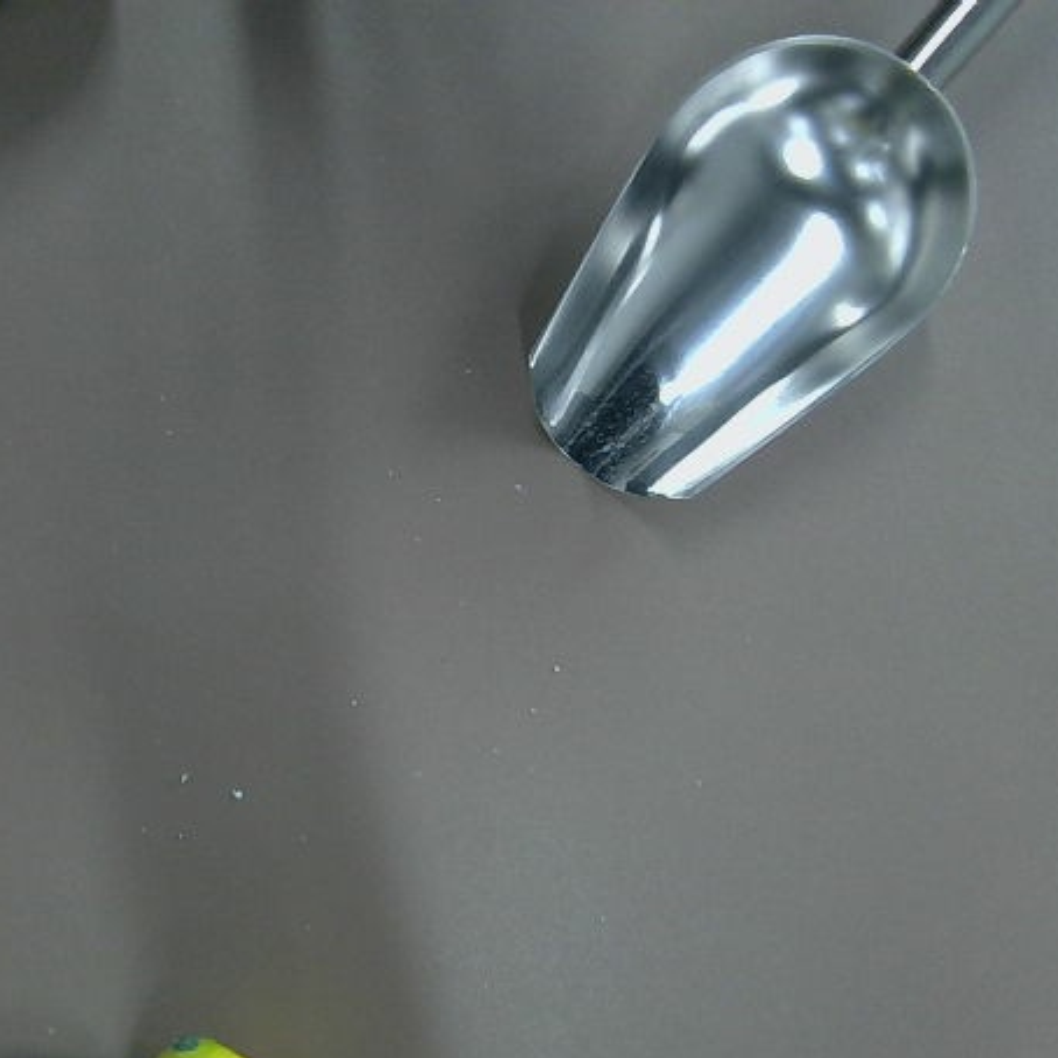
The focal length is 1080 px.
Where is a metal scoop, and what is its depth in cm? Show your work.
Pixel: (786, 231)
Edge pixels: (658, 140), (922, 316)
Apparent span = √((922 - 658)² + (316 - 140)²) = 317 px
Physical span ≈ 9.9 cm
Depth = focal length × physical span / apparent span = 1080 × 9.9 / 317 = 33.7 cm
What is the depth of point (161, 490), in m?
0.376
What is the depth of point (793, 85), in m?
0.335
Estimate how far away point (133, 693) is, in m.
0.378
